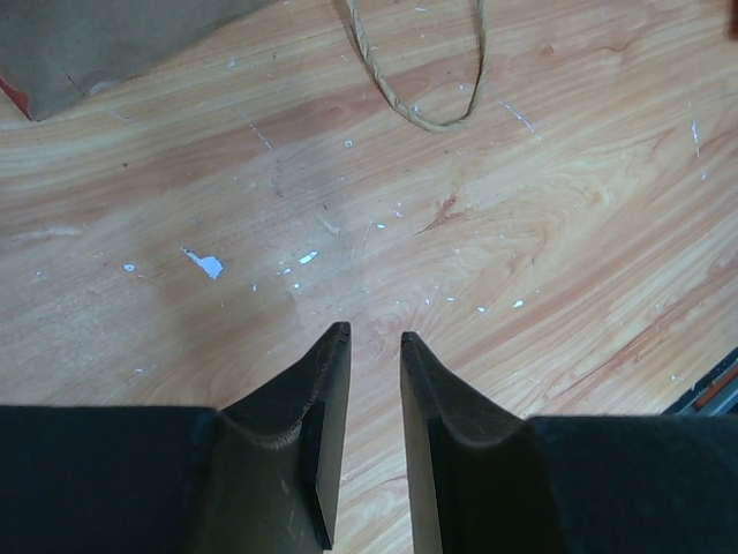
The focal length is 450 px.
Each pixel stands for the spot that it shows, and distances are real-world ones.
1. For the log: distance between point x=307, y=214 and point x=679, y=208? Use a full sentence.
Point x=307, y=214 and point x=679, y=208 sit about 26.9 cm from each other.
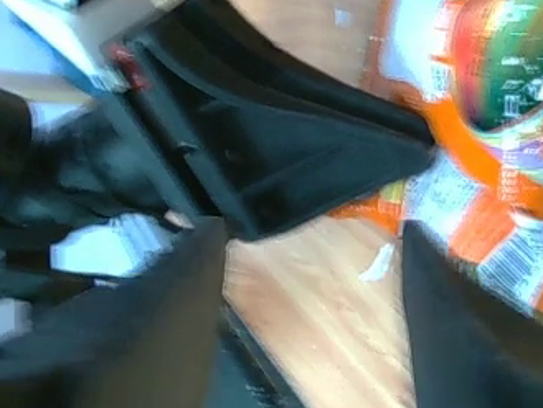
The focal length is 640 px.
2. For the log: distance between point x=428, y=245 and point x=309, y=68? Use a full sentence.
Point x=428, y=245 and point x=309, y=68 sit about 16.8 cm from each other.
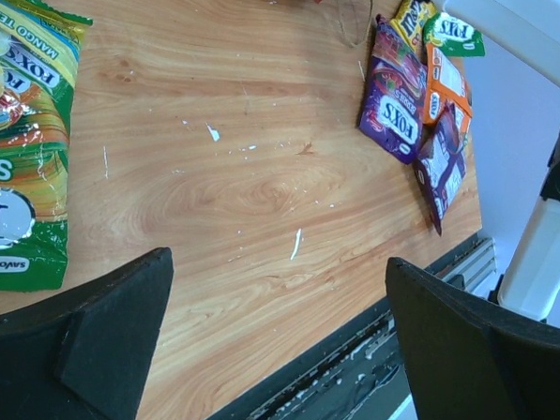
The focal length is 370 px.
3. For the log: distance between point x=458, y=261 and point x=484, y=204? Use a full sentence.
Point x=458, y=261 and point x=484, y=204 sit about 19.3 cm from each other.
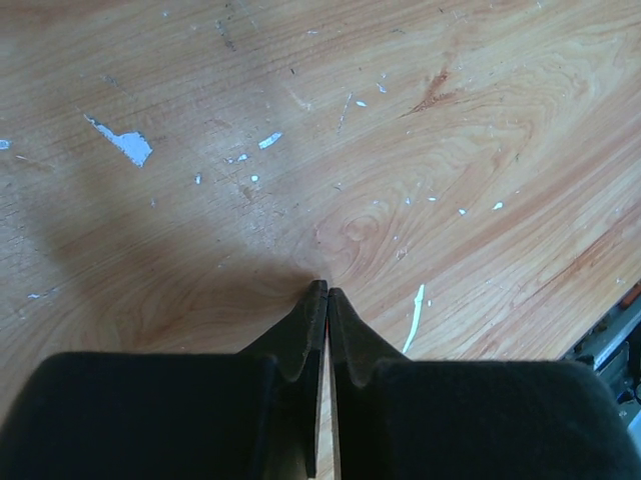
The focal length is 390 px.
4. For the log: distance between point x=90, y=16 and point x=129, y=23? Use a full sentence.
Point x=90, y=16 and point x=129, y=23 sit about 0.9 cm from each other.
